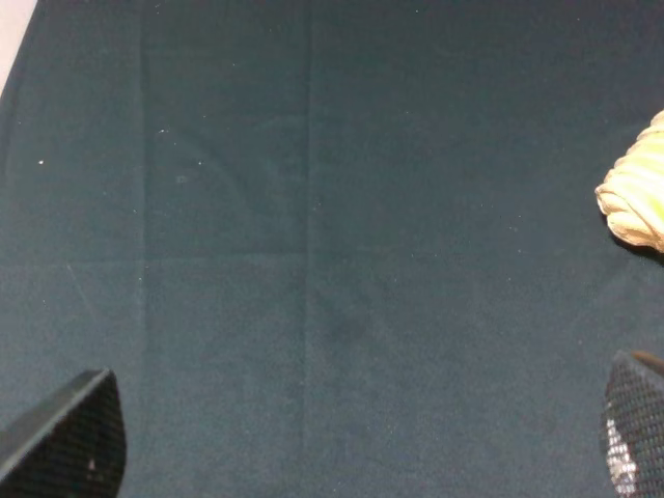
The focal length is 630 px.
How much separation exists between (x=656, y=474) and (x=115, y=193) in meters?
0.392

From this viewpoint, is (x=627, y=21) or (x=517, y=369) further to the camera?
(x=627, y=21)

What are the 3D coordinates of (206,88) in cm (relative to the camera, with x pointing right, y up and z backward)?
(-9.4, 11.9, -48.0)

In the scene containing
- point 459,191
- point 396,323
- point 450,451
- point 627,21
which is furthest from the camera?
point 627,21

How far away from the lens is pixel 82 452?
9.7 cm

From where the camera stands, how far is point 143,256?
1.323ft

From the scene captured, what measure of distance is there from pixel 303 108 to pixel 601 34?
245 mm

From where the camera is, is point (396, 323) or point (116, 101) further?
point (116, 101)

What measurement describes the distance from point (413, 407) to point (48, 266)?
0.794ft

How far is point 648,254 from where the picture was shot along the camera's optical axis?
399 millimetres

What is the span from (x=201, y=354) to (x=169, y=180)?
0.434ft

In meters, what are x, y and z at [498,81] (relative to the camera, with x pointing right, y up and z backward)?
(0.126, 0.124, -0.479)

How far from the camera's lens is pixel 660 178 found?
381 millimetres

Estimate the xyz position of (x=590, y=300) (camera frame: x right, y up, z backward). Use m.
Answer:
(0.156, -0.033, -0.384)

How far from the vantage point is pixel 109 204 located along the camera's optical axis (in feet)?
1.394

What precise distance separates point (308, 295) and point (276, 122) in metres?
0.143

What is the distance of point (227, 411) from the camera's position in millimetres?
351

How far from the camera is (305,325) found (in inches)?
14.86

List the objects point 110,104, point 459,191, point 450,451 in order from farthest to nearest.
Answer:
point 110,104
point 459,191
point 450,451

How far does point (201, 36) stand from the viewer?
0.509 m

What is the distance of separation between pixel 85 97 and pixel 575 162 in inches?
14.10

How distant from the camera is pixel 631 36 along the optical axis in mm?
501

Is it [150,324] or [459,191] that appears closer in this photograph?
[150,324]
